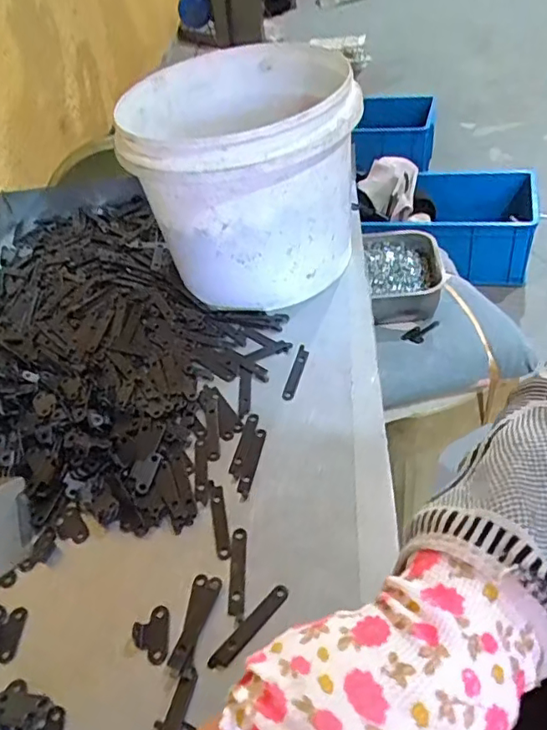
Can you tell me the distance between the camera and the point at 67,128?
241.2cm

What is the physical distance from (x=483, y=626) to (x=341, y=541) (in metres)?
0.124

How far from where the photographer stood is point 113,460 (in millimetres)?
390

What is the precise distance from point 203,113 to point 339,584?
0.443m

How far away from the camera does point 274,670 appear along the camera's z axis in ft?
0.721

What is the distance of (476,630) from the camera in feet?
0.698

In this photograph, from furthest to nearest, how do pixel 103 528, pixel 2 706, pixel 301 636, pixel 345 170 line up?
pixel 345 170
pixel 103 528
pixel 2 706
pixel 301 636

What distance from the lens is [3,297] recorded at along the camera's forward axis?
1.810 ft

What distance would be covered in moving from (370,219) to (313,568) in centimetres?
152.6

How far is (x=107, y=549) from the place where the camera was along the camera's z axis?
352 millimetres

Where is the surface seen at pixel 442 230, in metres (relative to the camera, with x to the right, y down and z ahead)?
(0.484, -0.386, 1.668)

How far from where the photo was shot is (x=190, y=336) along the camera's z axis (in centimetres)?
48.0

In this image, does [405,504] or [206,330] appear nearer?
[206,330]

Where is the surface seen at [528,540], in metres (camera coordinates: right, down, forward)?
(0.099, 0.068, 0.225)

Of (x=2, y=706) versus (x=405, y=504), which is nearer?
(x=2, y=706)

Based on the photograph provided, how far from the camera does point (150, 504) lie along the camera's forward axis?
364mm

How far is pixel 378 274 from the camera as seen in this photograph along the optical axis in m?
0.894

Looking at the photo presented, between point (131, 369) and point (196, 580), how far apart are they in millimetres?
185

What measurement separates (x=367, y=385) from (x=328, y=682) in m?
0.234

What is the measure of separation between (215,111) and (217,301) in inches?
7.75

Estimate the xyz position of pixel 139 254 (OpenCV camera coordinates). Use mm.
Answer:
(-131, -108, 567)

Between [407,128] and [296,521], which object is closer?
[296,521]

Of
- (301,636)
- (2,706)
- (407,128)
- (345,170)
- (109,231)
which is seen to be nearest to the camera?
(301,636)
